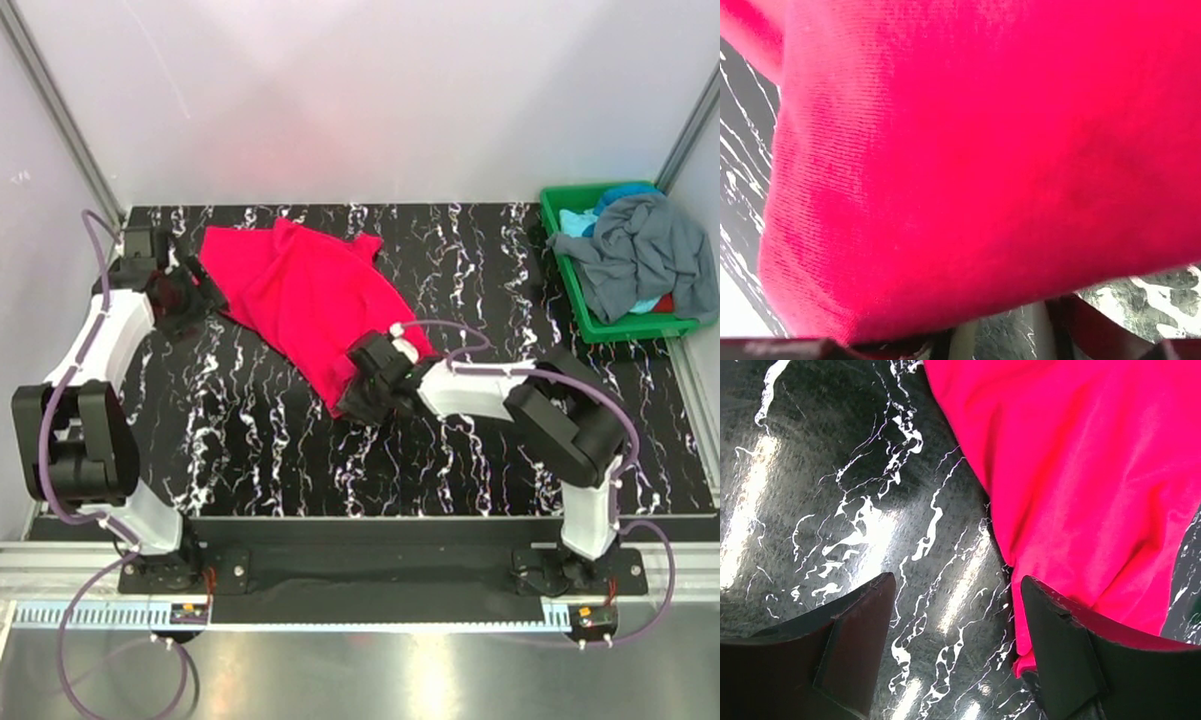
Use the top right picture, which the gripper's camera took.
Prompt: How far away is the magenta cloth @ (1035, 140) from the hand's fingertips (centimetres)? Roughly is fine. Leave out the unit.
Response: 9

